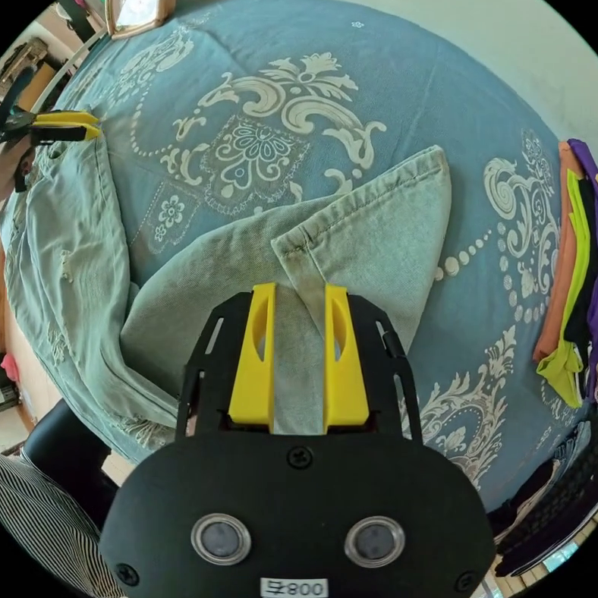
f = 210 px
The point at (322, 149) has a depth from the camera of 197 millimetres.
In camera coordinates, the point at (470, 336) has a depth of 198 millimetres.
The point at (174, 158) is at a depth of 206 millimetres.
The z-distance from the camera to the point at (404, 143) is 189 millimetres.
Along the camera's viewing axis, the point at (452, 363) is 200 millimetres out.
